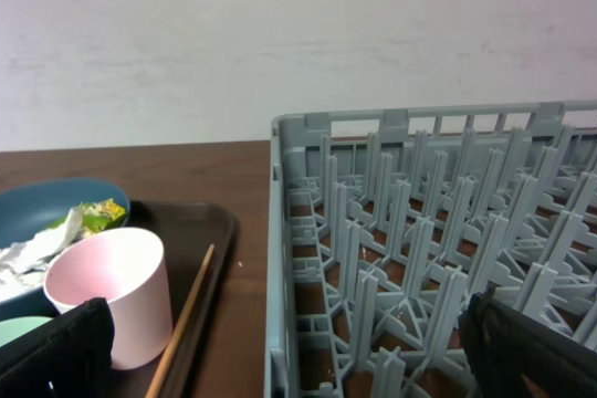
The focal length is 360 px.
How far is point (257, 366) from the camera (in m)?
0.264
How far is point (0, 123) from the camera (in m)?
0.604
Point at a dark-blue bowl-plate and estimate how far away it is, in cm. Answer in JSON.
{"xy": [0, 221], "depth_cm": 39.2}
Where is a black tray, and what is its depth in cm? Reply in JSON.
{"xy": [191, 226], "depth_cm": 41.5}
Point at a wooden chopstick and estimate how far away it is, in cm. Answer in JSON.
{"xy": [159, 375], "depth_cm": 25.4}
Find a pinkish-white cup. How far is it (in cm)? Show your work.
Pixel: (111, 266)
Edges: (78, 242), (170, 338)
Apparent size = sqrt((170 - 78)^2 + (338 - 242)^2) = 133 px
True size: about 9.8 cm
Depth = focal length * true size / apparent size = 360 * 9.8 / 133 = 26.5 cm
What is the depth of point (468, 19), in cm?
52.1
